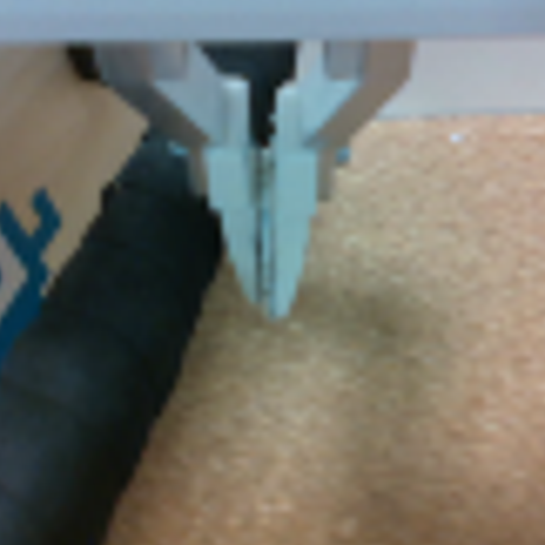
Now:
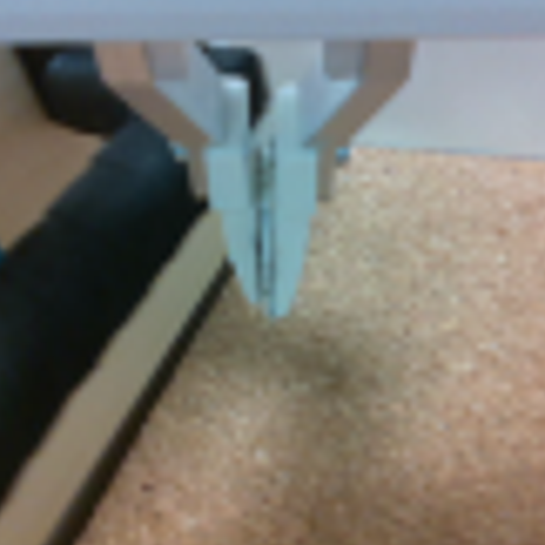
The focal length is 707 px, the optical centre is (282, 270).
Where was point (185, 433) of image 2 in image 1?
out of view
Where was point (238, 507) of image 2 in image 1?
out of view
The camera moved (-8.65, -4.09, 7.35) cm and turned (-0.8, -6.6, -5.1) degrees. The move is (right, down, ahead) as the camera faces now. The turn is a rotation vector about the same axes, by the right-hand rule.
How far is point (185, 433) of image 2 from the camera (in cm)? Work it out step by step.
Same point in image 1: out of view, so can't triangulate
Depth by eye ≈ 29.2 cm
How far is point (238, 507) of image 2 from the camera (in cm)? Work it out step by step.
Same point in image 1: out of view, so can't triangulate
Depth by eye ≈ 26.4 cm
